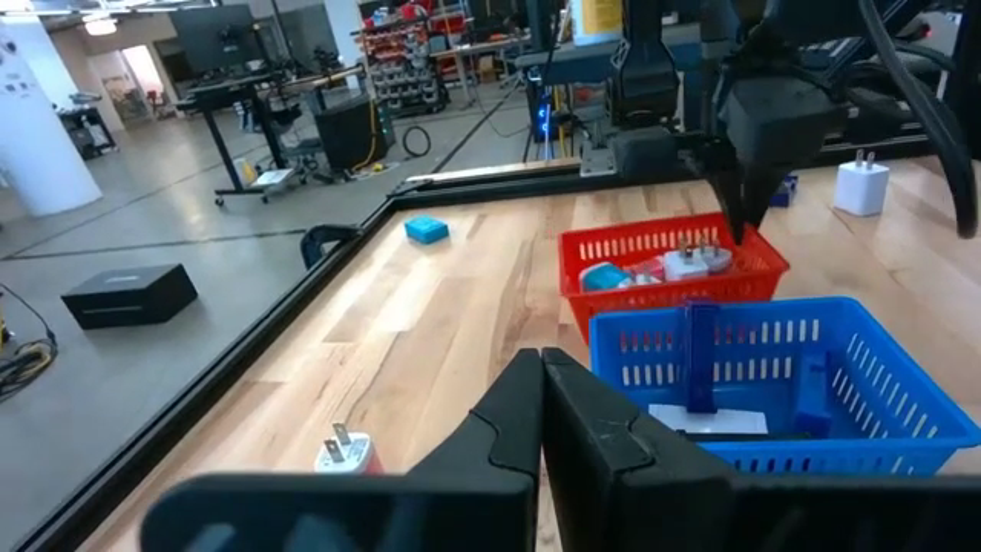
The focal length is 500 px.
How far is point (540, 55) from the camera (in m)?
1.05
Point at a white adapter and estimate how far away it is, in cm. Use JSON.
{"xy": [863, 177], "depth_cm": 47.4}
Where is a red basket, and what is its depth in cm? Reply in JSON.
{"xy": [624, 244], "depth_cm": 42.6}
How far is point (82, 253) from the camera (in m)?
3.62
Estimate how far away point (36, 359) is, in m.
2.33
